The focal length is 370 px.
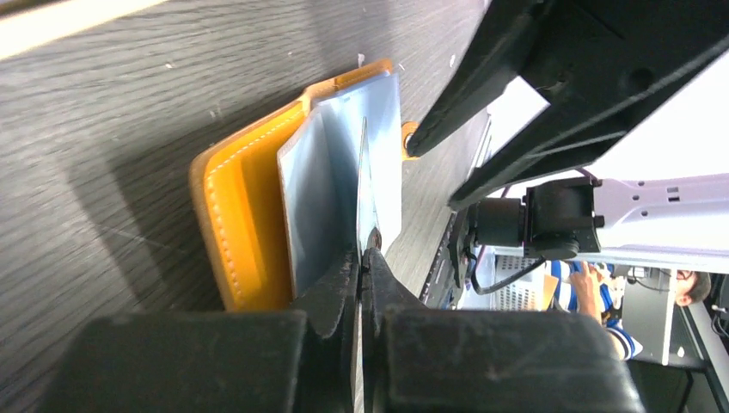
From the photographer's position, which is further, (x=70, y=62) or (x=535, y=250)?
(x=535, y=250)

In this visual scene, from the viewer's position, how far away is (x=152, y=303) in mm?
90

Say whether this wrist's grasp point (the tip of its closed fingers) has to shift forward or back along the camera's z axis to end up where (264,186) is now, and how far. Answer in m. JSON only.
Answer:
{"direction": "back", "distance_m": 0.043}

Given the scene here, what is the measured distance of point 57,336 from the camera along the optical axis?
0.235 feet

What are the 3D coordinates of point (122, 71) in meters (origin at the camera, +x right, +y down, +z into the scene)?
(-0.054, -0.030, 0.081)

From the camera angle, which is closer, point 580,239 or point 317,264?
point 317,264

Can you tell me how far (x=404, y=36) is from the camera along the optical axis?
0.252 m

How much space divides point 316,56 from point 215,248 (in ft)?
0.321

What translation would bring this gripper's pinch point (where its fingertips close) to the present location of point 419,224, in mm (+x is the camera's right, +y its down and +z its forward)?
(47, -5, 152)

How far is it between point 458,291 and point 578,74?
0.337 m

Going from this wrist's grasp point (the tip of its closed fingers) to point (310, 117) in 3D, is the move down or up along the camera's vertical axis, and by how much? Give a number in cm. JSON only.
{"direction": "up", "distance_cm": 4.9}

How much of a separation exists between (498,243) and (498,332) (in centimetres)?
45.2

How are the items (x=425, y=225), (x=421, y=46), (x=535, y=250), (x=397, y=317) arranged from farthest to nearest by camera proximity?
(x=535, y=250) → (x=425, y=225) → (x=421, y=46) → (x=397, y=317)

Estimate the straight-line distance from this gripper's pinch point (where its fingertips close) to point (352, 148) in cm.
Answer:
4.4

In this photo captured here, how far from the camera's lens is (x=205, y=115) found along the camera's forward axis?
0.336ft

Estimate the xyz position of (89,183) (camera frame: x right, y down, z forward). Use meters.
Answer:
(-0.057, -0.005, 0.076)

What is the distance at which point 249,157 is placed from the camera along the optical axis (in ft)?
0.325

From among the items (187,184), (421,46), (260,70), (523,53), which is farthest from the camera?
(421,46)

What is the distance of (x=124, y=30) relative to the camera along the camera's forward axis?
8.1 centimetres

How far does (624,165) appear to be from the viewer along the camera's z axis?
0.661m

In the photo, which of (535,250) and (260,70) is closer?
(260,70)

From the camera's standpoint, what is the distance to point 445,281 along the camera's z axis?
387mm

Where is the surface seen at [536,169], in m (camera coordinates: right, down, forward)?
(0.081, -0.019, 0.174)

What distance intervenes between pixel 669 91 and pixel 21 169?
0.187 m

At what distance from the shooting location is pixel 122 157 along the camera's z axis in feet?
0.269

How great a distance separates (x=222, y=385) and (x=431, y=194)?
308 mm

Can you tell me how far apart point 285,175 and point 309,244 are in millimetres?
27
